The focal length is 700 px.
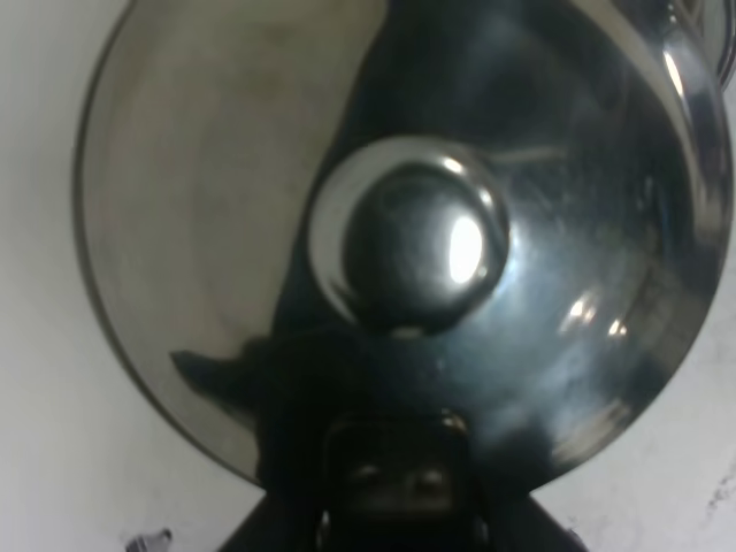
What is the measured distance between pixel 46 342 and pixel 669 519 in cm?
24.5

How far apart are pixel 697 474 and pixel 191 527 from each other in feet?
0.62

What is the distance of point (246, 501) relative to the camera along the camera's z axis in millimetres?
270

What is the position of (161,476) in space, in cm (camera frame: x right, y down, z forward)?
(-8.3, 7.7, 27.5)

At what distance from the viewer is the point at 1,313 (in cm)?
28.2

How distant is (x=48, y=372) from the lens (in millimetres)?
280

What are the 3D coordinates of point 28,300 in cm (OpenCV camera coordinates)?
(-13.8, 0.8, 28.0)

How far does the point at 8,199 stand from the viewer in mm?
281

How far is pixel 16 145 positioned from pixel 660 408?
0.869 feet

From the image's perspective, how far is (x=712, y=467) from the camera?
248 millimetres

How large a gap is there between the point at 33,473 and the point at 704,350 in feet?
0.85

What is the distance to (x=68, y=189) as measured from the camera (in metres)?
0.28

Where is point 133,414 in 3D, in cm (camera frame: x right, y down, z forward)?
(-9.4, 5.2, 27.5)

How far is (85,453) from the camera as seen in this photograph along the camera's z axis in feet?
0.91

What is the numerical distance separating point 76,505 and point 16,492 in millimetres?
26

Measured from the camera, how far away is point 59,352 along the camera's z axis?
27.9 centimetres

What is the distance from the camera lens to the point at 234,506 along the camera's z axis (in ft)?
0.89
